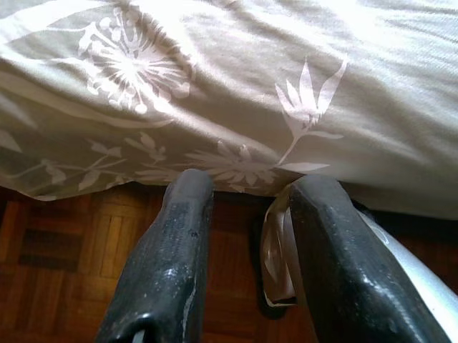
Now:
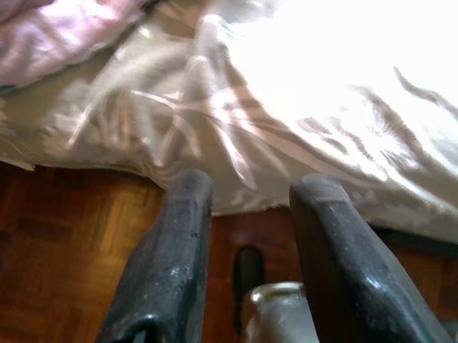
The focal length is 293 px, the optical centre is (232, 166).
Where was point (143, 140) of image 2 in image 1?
out of view
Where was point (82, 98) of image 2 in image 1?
out of view
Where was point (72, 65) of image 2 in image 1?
out of view
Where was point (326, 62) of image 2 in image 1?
out of view
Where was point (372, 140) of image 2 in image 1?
[123, 60]
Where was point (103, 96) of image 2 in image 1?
out of view
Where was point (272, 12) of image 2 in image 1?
out of view
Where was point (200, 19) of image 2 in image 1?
out of view
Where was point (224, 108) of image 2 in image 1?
out of view
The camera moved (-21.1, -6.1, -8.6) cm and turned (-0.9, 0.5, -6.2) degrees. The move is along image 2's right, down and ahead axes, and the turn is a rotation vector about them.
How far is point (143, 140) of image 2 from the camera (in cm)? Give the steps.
Same point in image 1: out of view, so can't triangulate
Estimated depth ≈ 29.9 cm
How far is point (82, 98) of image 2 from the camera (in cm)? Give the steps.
Same point in image 1: out of view, so can't triangulate
Estimated depth ≈ 29.4 cm
